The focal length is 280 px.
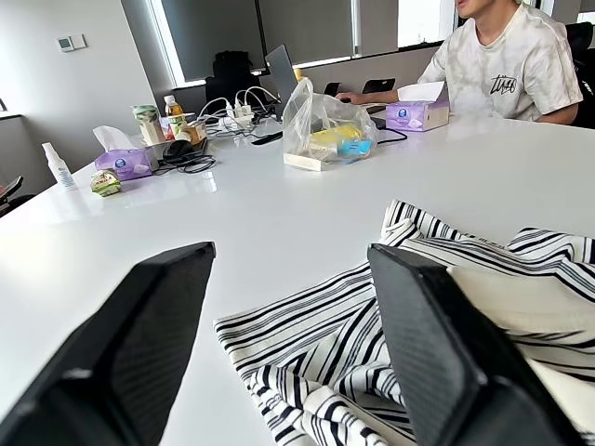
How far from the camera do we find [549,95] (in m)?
0.797

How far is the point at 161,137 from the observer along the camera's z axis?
3.263ft

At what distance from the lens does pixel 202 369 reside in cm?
19.3

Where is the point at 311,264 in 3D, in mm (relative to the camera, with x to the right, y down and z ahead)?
(12, 25, 277)

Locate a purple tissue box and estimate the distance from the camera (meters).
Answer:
(126, 160), 0.645 meters

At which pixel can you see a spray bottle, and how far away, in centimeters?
(57, 165), 62.0 centimeters

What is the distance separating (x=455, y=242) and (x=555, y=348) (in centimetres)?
10.5

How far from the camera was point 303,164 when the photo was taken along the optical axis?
54.3 cm

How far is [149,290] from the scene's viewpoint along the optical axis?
0.063 meters

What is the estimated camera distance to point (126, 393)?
0.177 feet

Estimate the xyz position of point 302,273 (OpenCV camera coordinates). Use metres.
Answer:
(0.003, 0.033, 0.266)

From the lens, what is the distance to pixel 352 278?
0.803 feet

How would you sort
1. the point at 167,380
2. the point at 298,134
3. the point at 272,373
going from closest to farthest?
the point at 167,380 → the point at 272,373 → the point at 298,134

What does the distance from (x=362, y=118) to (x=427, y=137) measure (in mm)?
148

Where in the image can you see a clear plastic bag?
(325, 126)

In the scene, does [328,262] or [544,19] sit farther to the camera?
[544,19]

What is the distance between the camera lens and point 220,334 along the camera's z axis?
0.216m

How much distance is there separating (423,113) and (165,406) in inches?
30.51

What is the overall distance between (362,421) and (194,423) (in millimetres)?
97

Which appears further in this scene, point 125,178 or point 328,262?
point 125,178
